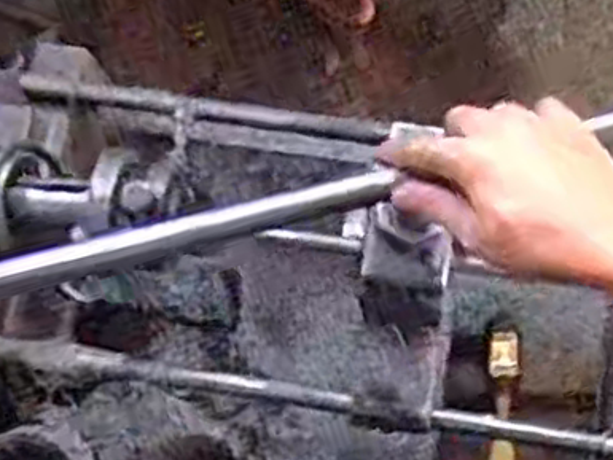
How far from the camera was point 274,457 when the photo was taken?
2.577 ft

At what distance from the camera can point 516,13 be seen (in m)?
1.610

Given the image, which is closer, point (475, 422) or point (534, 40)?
point (475, 422)

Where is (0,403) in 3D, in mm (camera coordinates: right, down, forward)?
(-221, 126, 749)

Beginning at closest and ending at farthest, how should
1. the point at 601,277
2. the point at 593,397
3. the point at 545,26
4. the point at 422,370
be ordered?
the point at 601,277, the point at 422,370, the point at 593,397, the point at 545,26

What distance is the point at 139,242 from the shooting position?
1.990 feet

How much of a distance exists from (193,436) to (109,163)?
20.8 cm

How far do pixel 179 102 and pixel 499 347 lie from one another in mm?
308

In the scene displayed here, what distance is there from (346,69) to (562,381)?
95.2cm

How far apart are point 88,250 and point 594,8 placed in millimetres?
1214

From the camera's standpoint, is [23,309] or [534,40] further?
[534,40]

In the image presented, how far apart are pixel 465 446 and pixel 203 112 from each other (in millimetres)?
331

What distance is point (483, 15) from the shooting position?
1.615 meters

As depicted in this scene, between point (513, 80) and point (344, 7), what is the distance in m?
0.298

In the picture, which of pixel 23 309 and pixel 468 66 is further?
pixel 468 66

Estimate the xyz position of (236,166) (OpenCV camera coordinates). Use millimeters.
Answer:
(-88, -80, 1289)

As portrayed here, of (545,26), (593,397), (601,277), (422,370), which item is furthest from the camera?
(545,26)

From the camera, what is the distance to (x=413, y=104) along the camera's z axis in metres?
1.644

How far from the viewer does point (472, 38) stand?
1623 mm

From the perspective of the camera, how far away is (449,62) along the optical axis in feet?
5.335

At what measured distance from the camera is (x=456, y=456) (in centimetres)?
78.1

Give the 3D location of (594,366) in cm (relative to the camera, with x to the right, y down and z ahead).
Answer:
(22.7, 10.8, 77.0)

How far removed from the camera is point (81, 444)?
735mm
